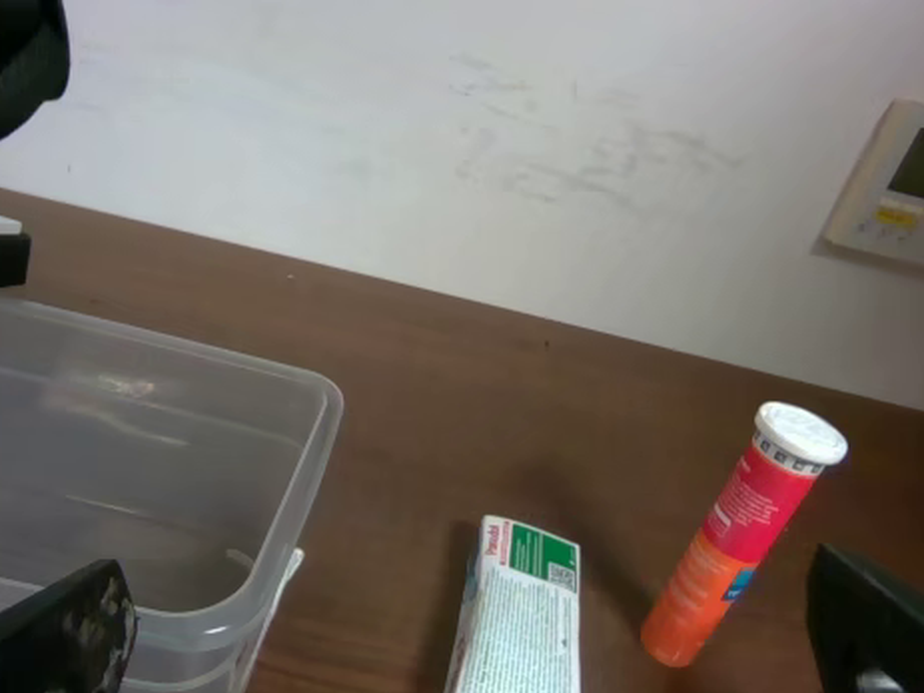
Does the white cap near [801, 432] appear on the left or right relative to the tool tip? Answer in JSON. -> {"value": "right"}
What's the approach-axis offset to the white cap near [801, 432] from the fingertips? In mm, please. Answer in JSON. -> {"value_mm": 145}
